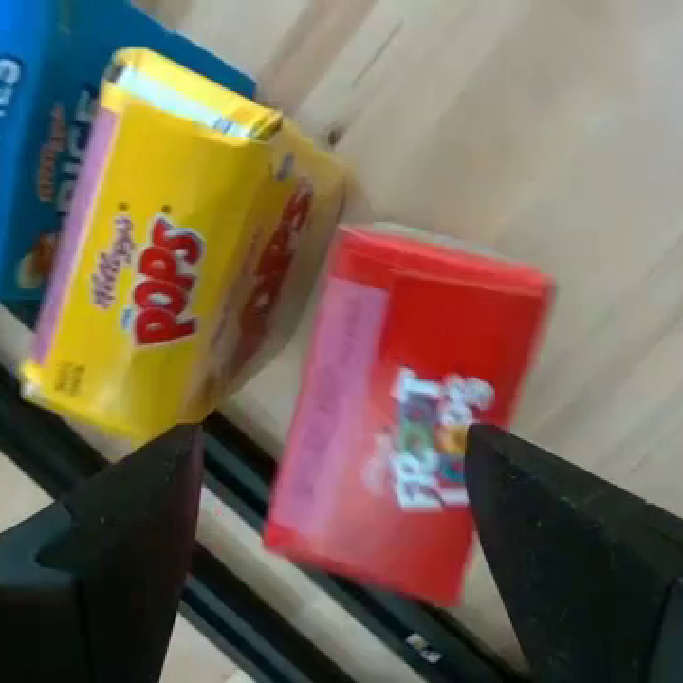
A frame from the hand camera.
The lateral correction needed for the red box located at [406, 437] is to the right.
